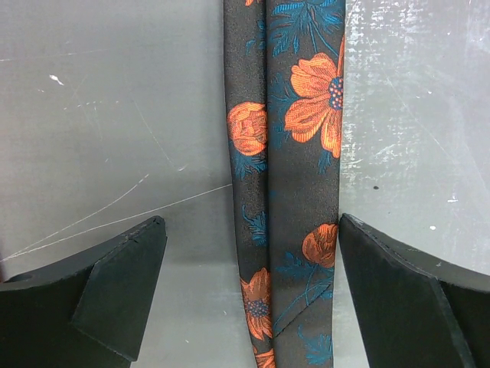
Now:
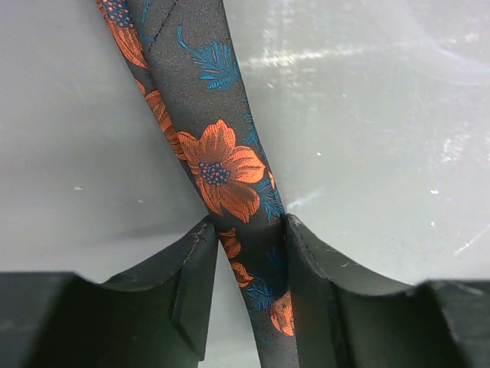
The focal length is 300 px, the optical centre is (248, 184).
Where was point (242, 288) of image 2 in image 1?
moved
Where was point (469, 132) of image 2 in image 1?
out of view
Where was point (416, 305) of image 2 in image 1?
on the gripper
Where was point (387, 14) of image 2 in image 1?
out of view
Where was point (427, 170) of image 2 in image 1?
out of view
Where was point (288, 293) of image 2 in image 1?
moved
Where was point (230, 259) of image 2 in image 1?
moved
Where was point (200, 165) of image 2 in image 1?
moved
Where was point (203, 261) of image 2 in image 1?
on the gripper
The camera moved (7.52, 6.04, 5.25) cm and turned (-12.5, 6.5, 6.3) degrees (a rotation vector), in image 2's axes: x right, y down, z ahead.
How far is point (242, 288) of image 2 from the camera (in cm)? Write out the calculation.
In image 1: it moved, so can't triangulate
Depth ≈ 13.8 cm
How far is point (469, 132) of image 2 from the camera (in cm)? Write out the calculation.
In image 1: out of view, so can't triangulate
Depth ≈ 15.1 cm
